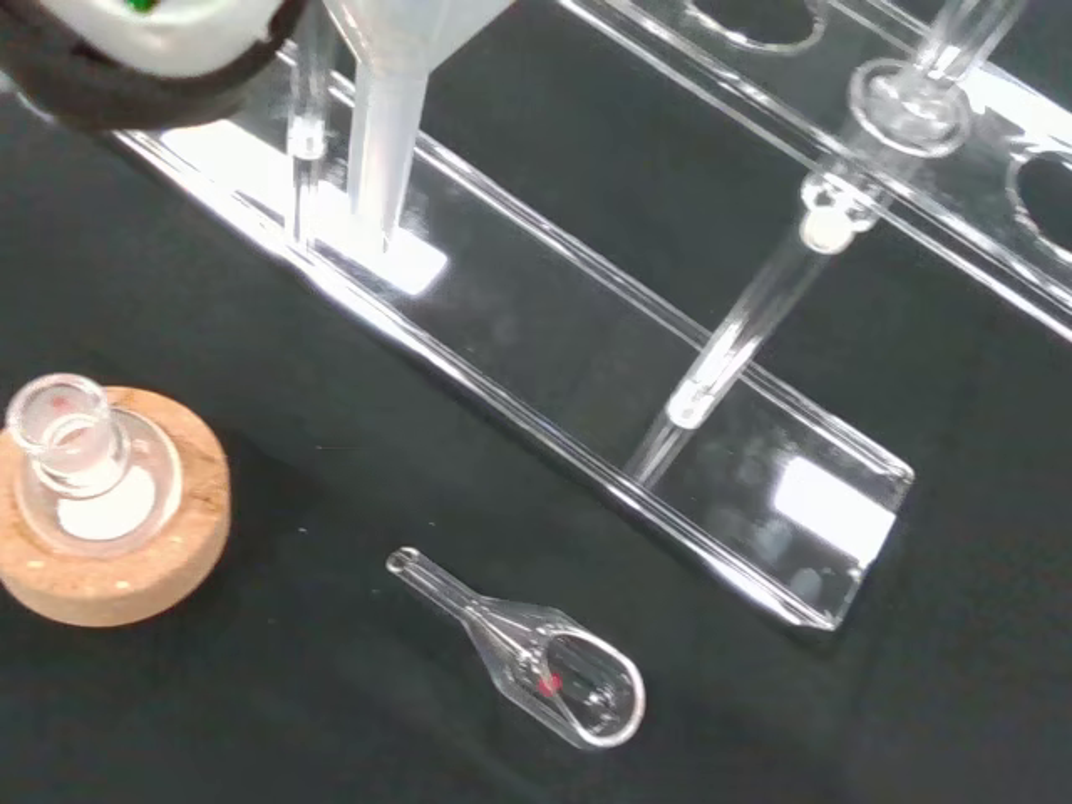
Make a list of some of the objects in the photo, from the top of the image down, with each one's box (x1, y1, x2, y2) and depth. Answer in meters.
clear acrylic rack: [117, 45, 913, 630], 0.440 m
clear glass tube: [667, 233, 829, 429], 0.350 m
round wooden stand: [0, 389, 229, 626], 0.327 m
clear glass tube: [387, 548, 645, 749], 0.372 m

